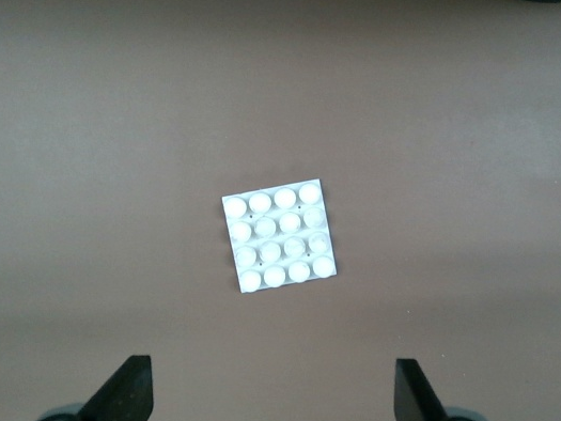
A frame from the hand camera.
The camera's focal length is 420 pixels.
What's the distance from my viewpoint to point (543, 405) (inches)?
About 21.6in from the camera.

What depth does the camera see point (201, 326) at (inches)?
Looks like 21.7in.

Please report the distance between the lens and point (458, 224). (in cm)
Point (458, 224) sits about 53.8cm away.

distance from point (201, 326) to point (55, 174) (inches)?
Just about 10.6in.

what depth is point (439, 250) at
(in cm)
I'd estimate 54.0cm.

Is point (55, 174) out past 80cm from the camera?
No.

